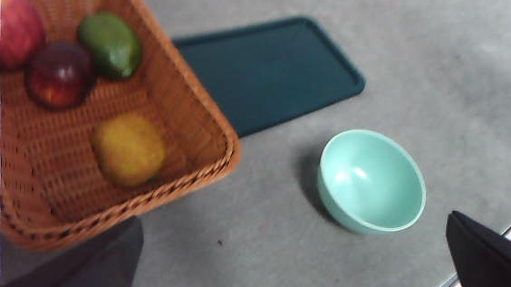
Prompt: Where, left or right, would the purple fruit at (60, 74) be in a top-bottom flipped copy of the picture?
Response: Left

Prompt: Between saying the golden oval fruit is on the photo's right and saying it is on the photo's left, which is accurate, the first or the second?
Response: The second

Prompt: Rotating the picture 90 degrees counterclockwise, which would sit farther left, the purple fruit at (60, 74) or the golden oval fruit?
Response: The purple fruit

Prompt: If a plan requires the purple fruit at (60, 74) to be right of the gripper in the camera view, is that requirement met?
Response: No

Prompt: With y growing downward, would a filter keeping objects whose y is greater than the y of the golden oval fruit keep the purple fruit at (60, 74)?
Response: No

